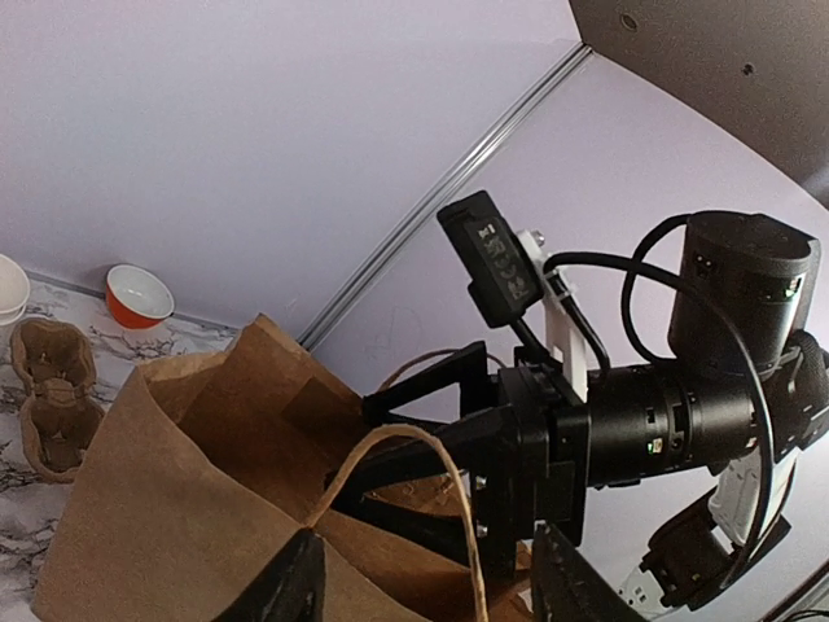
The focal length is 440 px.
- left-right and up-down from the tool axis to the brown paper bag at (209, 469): left: 0.08 metres and down: 0.02 metres
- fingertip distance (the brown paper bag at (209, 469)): 0.09 metres
